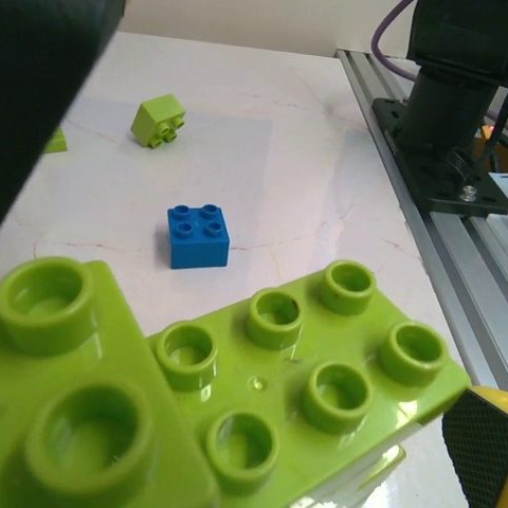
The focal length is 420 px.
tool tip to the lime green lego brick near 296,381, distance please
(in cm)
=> 3.0cm
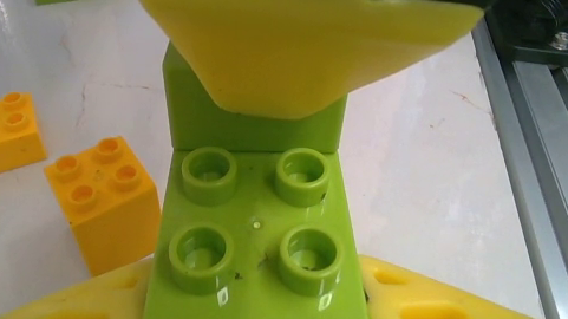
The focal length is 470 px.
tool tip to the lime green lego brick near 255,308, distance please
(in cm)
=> 3.1cm
